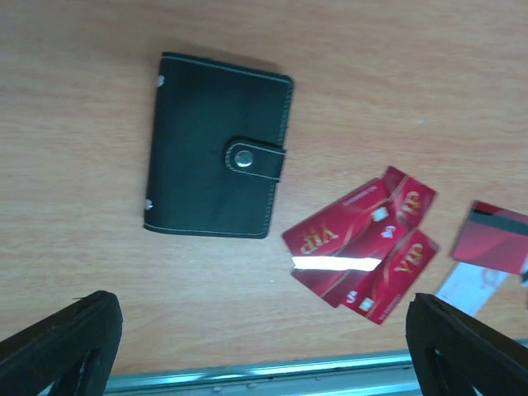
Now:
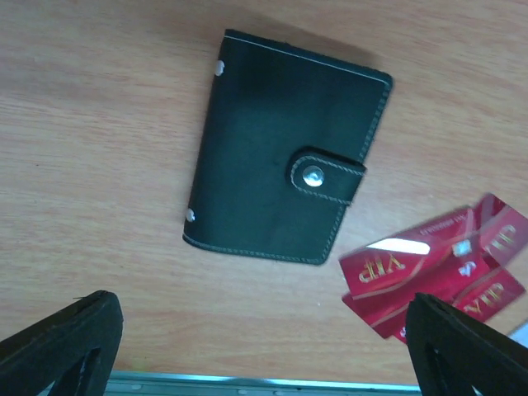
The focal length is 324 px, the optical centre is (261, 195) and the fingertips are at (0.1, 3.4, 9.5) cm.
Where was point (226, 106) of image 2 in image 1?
[169, 110]
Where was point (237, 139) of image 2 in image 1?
[179, 135]
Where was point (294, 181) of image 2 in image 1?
[230, 165]
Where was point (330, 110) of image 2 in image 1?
[250, 106]
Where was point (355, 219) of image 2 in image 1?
[289, 199]
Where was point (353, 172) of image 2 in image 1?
[275, 152]
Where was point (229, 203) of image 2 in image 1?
[179, 189]
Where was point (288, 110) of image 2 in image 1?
[218, 109]
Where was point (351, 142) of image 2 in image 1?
[270, 130]
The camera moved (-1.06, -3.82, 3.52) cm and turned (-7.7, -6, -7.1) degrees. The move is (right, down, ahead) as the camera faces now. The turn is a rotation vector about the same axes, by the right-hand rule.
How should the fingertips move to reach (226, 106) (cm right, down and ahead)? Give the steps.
In image 1: (169, 110)
Lens distortion: small
Without the rotation = (169, 110) rotated by (7.7, 6, 7.1) degrees = (215, 55)
Disparity in y = 55 − 106 = -51 px
Pixels from centre = 55 − 195 = -140 px
Depth = (focal length × move down − pixels from centre × move ahead) / disparity = (324 × (-3.82) − (-140) × 3.52) / (-51) = (-1237.68 − (-492.8)) / (-51) = -744.88 / (-51) = 14.6 cm
Right of the camera = (x − centre x) × depth / focal length = (226 − 261) × 14.6 / 324 = -1.6 cm
Down from the camera = (y − centre y) × depth / focal length = (106 − 195) × 14.6 / 324 = -4.0 cm
Offset = (right, down, depth) − fingertips = (-1.6, -4.0, 14.6) − (0.1, 3.4, 9.5) = (-1.7, -7.4, 5.1) cm
Is that point where the fingertips would close? no
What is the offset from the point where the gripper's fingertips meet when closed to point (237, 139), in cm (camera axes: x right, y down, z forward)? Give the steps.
In image 1: (179, 135)
Lens distortion: small
Without the rotation = (179, 135) rotated by (7.7, 6, 7.1) degrees = (223, 82)
Disparity in y = 82 − 139 = -57 px
Pixels from centre = 82 − 195 = -113 px
Depth = (focal length × move down − pixels from centre × move ahead) / disparity = (324 × (-3.82) − (-113) × 3.52) / (-57) = (-1237.68 − (-397.76)) / (-57) = -839.92 / (-57) = 14.7 cm
Right of the camera = (x − centre x) × depth / focal length = (237 − 261) × 14.7 / 324 = -1.1 cm
Down from the camera = (y − centre y) × depth / focal length = (139 − 195) × 14.7 / 324 = -2.5 cm
Offset = (right, down, depth) − fingertips = (-1.1, -2.5, 14.7) − (0.1, 3.4, 9.5) = (-1.2, -5.9, 5.2) cm
Is that point where the fingertips would close? no
